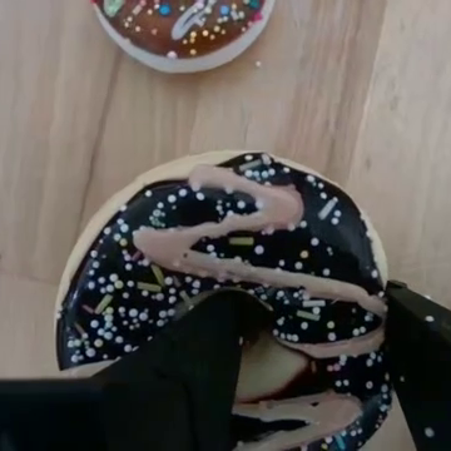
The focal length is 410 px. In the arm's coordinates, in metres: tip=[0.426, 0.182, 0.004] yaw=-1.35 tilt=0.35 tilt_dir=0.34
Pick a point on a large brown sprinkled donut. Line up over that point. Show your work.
Large brown sprinkled donut: pixel (232, 219)
Going straight down, the gripper lands at: (310, 296)
Offset right in the image ≈ -0.017 m
Offset up in the image ≈ 0.020 m
Image right, in the arm's axes = (cos(yaw), sin(yaw)) = (cos(-1.35), sin(-1.35)) = (0.219, -0.976)
Image up, in the arm's axes = (-sin(yaw), cos(yaw)) = (0.976, 0.219)
Move = offset right × image right + offset up × image up = -0.017 × (0.219, -0.976) + 0.020 × (0.976, 0.219) = (0.016, 0.021) m
Goal = tip + move = (0.426, 0.182) + (0.016, 0.021) = (0.442, 0.203) m
Length of the move = √(0.016² + 0.021²) = 0.026 m
Lined up to begin with (within 0.02 m)? 0.026 ≥ 0.02, so no
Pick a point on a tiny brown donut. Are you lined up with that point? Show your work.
Tiny brown donut: pixel (184, 35)
Going straight down, the gripper lands at: (310, 296)
Offset right in the image ≈ -0.031 m
Offset up in the image ≈ 0.064 m
Image right, in the arm's axes = (cos(yaw), sin(yaw)) = (cos(-1.35), sin(-1.35)) = (0.219, -0.976)
Image up, in the arm's axes = (-sin(yaw), cos(yaw)) = (0.976, 0.219)
Move = offset right × image right + offset up × image up = -0.031 × (0.219, -0.976) + 0.064 × (0.976, 0.219) = (0.056, 0.044) m
Goal = tip + move = (0.426, 0.182) + (0.056, 0.044) = (0.482, 0.226) m
Length of the move = √(0.056² + 0.044²) = 0.071 m
Lined up (within 0.02 m)? 0.071 ≥ 0.02, so no
